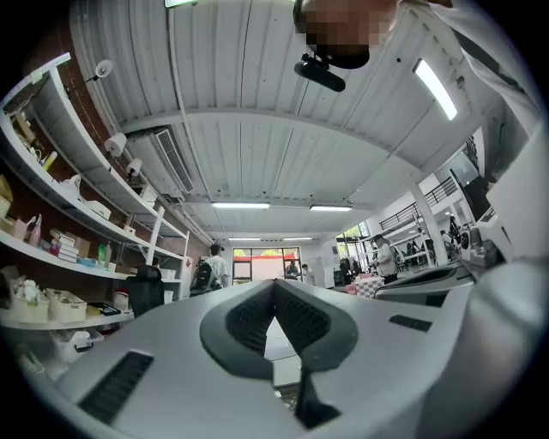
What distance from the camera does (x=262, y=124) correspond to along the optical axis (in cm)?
156.5

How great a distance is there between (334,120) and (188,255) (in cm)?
489.2

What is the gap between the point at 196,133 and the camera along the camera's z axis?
5.036ft

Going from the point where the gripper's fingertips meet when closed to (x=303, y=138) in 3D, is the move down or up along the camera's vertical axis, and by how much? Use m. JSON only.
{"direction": "up", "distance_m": 1.282}

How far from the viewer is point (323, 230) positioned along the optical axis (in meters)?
5.344

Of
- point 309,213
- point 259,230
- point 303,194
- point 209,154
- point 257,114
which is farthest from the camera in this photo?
point 259,230

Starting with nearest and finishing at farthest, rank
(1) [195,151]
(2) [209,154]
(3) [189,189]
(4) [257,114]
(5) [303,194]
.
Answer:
1. (4) [257,114]
2. (1) [195,151]
3. (2) [209,154]
4. (3) [189,189]
5. (5) [303,194]

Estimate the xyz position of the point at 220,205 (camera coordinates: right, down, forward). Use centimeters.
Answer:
(-108.1, -25.9, 256.3)

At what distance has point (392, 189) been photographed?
2.907 metres

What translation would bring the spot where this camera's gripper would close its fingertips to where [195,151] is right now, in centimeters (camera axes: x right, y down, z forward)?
(-111.1, -99.8, 144.2)

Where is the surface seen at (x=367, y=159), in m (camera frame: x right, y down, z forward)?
(1.857, -1.159, 2.081)

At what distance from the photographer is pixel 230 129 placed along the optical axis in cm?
157.1

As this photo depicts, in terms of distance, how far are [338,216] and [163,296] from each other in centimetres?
482.1

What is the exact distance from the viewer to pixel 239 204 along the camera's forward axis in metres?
2.640

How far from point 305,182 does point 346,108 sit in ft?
5.314

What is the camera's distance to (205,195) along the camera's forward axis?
291.5cm

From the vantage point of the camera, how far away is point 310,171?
8.055ft

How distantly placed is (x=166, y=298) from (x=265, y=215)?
10.377 feet

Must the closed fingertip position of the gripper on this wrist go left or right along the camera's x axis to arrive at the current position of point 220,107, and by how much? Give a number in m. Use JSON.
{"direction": "left", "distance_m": 0.653}

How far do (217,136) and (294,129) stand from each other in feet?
3.744

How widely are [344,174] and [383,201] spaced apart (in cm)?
233.2

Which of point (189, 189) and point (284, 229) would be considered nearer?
point (189, 189)

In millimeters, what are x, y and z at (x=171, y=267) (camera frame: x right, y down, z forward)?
(-2026, 992, 2113)

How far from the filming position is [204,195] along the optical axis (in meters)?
2.915

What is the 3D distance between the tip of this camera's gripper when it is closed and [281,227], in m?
4.821

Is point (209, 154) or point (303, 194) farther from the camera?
point (303, 194)

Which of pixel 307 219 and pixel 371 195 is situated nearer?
pixel 371 195
